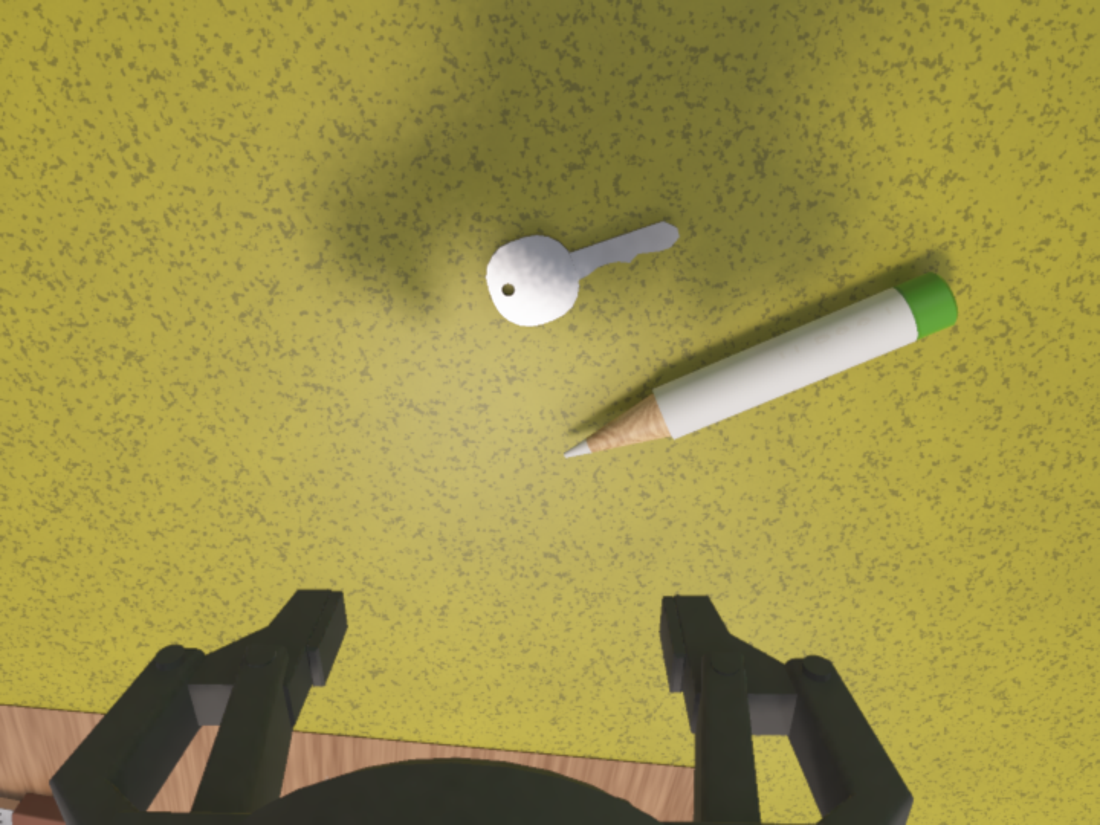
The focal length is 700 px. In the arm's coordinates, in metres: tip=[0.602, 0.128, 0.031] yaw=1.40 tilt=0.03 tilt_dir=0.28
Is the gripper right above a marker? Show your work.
Marker: at (784, 364)
Spot straight below the gripper: (520, 418)
Error right in the image ≈ 0.072 m
Error up in the image ≈ 0.025 m
Image right, in the arm's axes = (cos(yaw), sin(yaw)) = (cos(1.40), sin(1.40)) = (0.170, 0.985)
Image up, in the arm's axes = (-sin(yaw), cos(yaw)) = (-0.985, 0.170)
Move = error right * image right + error up * image up = 0.072 * (0.170, 0.985) + 0.025 * (-0.985, 0.170) = (-0.012, 0.075) m
New position = tip + move = (0.602, 0.128) + (-0.012, 0.075) = (0.590, 0.203) m
Distance to move = sqrt((-0.012)^2 + 0.075^2) = 0.076 m
Lined up (within 0.02 m)? 0.076 >= 0.02, so no
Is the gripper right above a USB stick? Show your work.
USB stick: at (31, 810)
Spot straight below the gripper: (520, 418)
Error right in the image ≈ -0.197 m
Error up in the image ≈ -0.175 m
Image right, in the arm's axes = (cos(yaw), sin(yaw)) = (cos(1.40), sin(1.40)) = (0.170, 0.985)
Image up, in the arm's axes = (-sin(yaw), cos(yaw)) = (-0.985, 0.170)
Move = error right * image right + error up * image up = -0.197 * (0.170, 0.985) + (-0.175) * (-0.985, 0.170) = (0.139, -0.224) m
New position = tip + move = (0.602, 0.128) + (0.139, -0.224) = (0.741, -0.096) m
Distance to move = sqrt(0.139^2 + (-0.224)^2) = 0.264 m
Lined up (within 0.02 m)? 0.264 >= 0.02, so no
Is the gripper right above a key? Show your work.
Key: at (561, 269)
Spot straight below the gripper: (520, 418)
Error right in the image ≈ 0.012 m
Error up in the image ≈ 0.047 m
Image right, in the arm's axes = (cos(yaw), sin(yaw)) = (cos(1.40), sin(1.40)) = (0.170, 0.985)
Image up, in the arm's axes = (-sin(yaw), cos(yaw)) = (-0.985, 0.170)
Move = error right * image right + error up * image up = 0.012 * (0.170, 0.985) + 0.047 * (-0.985, 0.170) = (-0.044, 0.020) m
New position = tip + move = (0.602, 0.128) + (-0.044, 0.020) = (0.558, 0.148) m
Distance to move = sqrt((-0.044)^2 + 0.020^2) = 0.048 m
Lined up (within 0.02 m)? 0.048 >= 0.02, so no
